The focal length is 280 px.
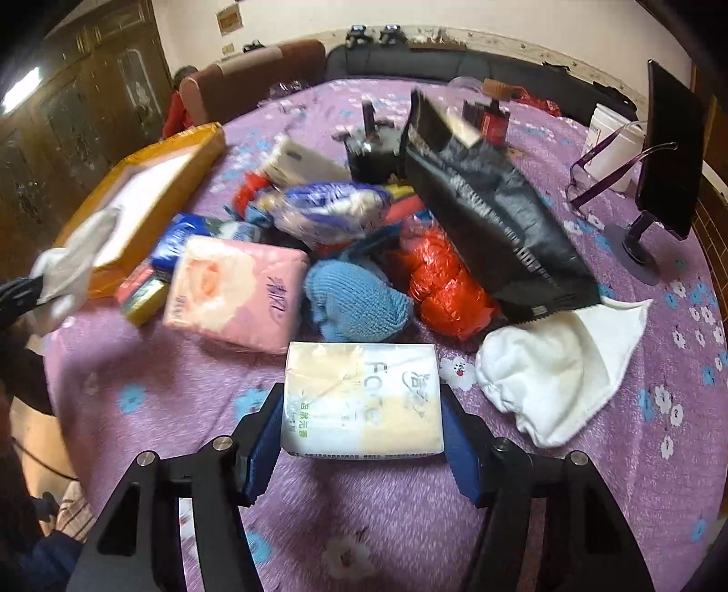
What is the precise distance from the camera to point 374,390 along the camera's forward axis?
0.109 m

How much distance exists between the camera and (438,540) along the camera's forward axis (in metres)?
0.093

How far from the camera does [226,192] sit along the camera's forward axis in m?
0.268

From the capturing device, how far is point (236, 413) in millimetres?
137

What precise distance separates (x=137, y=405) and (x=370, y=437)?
0.528 ft

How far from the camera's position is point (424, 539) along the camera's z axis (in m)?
0.095

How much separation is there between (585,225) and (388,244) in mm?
217

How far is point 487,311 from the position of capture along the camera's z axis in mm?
129

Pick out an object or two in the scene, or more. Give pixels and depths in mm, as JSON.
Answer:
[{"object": "tissue pack", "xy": [362, 401], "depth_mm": 107}]

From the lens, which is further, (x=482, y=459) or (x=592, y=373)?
(x=592, y=373)

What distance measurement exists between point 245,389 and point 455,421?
0.113 meters

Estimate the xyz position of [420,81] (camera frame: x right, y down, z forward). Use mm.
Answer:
(319, -1210, 1051)

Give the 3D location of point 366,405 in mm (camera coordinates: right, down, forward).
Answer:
(3, 36, 106)

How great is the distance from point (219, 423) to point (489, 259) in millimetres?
162

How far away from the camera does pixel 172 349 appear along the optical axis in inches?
6.40

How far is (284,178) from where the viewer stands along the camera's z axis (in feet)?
0.524

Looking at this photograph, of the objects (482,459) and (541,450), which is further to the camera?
(541,450)

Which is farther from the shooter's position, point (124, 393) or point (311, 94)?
point (311, 94)
